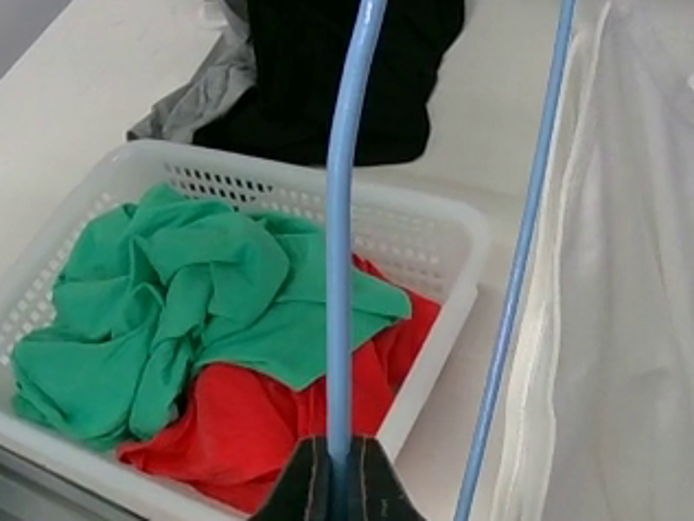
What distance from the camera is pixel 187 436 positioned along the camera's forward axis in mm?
541

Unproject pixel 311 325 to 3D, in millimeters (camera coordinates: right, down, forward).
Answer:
(-22, 42, 541)

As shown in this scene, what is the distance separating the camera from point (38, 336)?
620mm

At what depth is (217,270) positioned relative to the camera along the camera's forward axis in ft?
1.791

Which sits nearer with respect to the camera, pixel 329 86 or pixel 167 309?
pixel 167 309

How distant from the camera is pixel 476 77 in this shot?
32.08 inches

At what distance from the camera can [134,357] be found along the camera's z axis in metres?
0.555

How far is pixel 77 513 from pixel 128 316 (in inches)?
6.88

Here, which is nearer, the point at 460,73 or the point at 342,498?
the point at 342,498

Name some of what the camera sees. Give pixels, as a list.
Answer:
- blue hanger [342,149]

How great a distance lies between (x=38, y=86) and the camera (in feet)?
3.307

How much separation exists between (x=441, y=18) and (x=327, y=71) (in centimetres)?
14.1

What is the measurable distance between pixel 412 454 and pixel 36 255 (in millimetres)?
328

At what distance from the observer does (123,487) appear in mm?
515

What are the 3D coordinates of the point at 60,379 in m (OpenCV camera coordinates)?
(-0.200, 0.083, 0.589)

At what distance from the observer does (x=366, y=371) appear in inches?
21.78

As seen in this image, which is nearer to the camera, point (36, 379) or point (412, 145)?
point (36, 379)

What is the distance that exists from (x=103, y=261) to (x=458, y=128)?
0.336m
